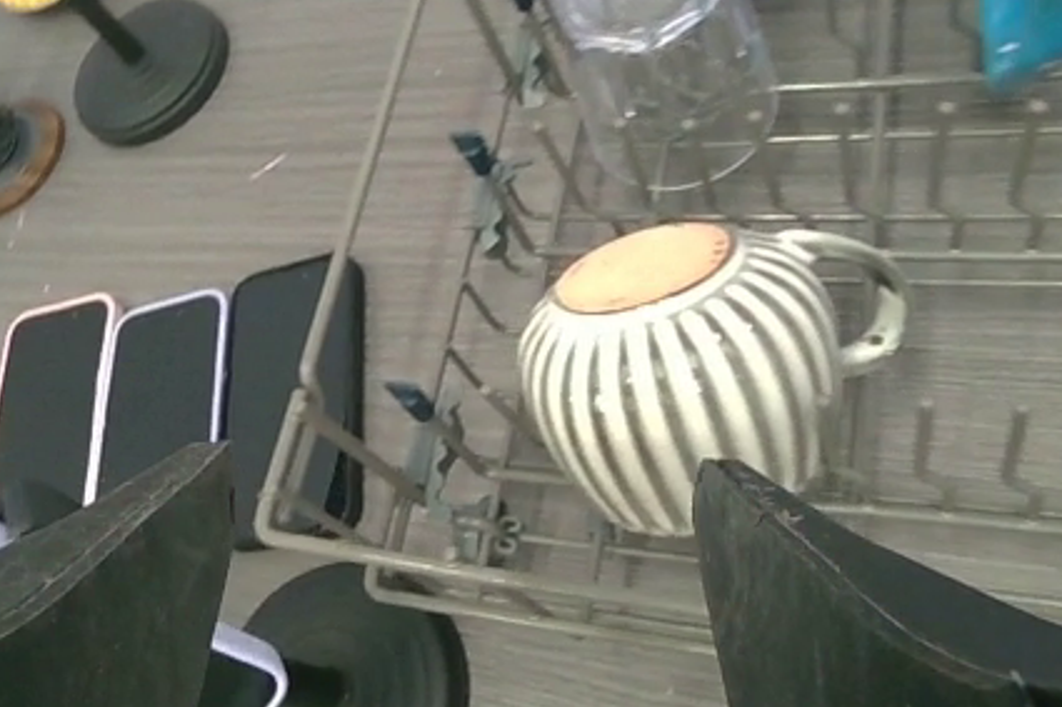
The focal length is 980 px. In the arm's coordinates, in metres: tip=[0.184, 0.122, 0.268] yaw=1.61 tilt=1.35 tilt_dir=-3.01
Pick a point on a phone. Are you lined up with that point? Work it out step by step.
Phone: at (231, 700)
Going straight down, the gripper lands at: (726, 697)
Offset right in the image ≈ -0.121 m
Offset up in the image ≈ -0.013 m
Image right, in the arm's axes = (cos(yaw), sin(yaw)) = (cos(1.61), sin(1.61)) = (-0.039, 0.999)
Image up, in the arm's axes = (-sin(yaw), cos(yaw)) = (-0.999, -0.039)
Move = offset right · image right + offset up · image up = -0.121 · (-0.039, 0.999) + (-0.013) · (-0.999, -0.039) = (0.018, -0.120) m
New position = tip + move = (0.184, 0.122) + (0.018, -0.120) = (0.202, 0.002) m
Distance to move = √(0.018² + (-0.120)²) = 0.121 m
Lined up (within 0.02 m)? 0.121 ≥ 0.02, so no
